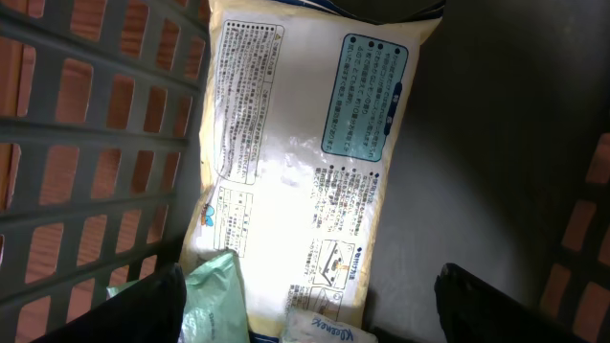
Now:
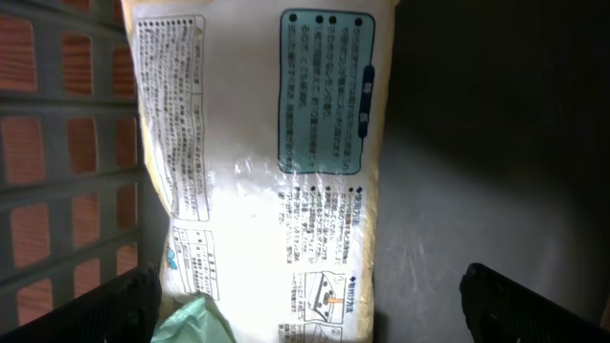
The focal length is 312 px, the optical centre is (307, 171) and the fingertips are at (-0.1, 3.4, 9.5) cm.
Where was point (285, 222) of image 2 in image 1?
[316, 193]
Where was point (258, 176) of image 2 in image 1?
[303, 152]
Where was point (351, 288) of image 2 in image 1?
[357, 258]
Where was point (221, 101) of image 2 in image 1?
[287, 90]
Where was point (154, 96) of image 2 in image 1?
[229, 79]
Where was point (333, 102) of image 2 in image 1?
[371, 104]
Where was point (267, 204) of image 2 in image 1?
[305, 176]
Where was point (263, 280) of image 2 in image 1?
[287, 242]
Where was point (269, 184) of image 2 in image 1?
[310, 160]
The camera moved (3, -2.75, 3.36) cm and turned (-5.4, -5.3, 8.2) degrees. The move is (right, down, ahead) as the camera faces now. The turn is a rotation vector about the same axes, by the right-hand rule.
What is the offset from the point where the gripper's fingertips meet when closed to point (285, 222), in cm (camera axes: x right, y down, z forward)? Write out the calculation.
Match in image 1: (316, 193)
Lens distortion: small
With the camera's turn undone = (316, 193) rotated by (5.4, 5.3, -8.2) degrees = (346, 160)
Parallax in y = 160 − 222 = -62 px
Pixels from centre = 160 − 171 = -11 px
Depth = (focal length × move down − pixels from centre × move ahead) / parallax = (312 × (-2.75) − (-11) × 3.36) / (-62) = (-858 − (-36.96)) / (-62) = -821.04 / (-62) = 13.2 cm
Right of the camera = (x − centre x) × depth / focal length = (285 − 307) × 13.2 / 312 = -0.9 cm
Down from the camera = (y − centre y) × depth / focal length = (222 − 171) × 13.2 / 312 = 2.2 cm
Offset = (right, down, depth) − fingertips = (-0.9, 2.2, 13.2) − (-0.1, 3.4, 9.5) = (-0.8, -1.2, 3.7) cm
Is that point where the fingertips would close? no
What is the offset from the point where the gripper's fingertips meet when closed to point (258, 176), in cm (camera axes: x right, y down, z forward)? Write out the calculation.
Match in image 1: (303, 152)
Lens distortion: small
With the camera's turn undone = (303, 152) rotated by (5.4, 5.3, -8.2) degrees = (327, 121)
Parallax in x = 327 − 258 = 69 px
Pixels from centre = 327 − 307 = 20 px
Depth = (focal length × move right − pixels from centre × move ahead) / parallax = (312 × 3 − 20 × 3.36) / 69 = (936 − 67.2) / 69 = 868.8 / 69 = 12.6 cm
Right of the camera = (x − centre x) × depth / focal length = (258 − 307) × 12.6 / 312 = -2.0 cm
Down from the camera = (y − centre y) × depth / focal length = (176 − 171) × 12.6 / 312 = 0.2 cm
Offset = (right, down, depth) − fingertips = (-2.0, 0.2, 12.6) − (-0.1, 3.4, 9.5) = (-1.9, -3.2, 3.1) cm
Is that point where the fingertips would close? no
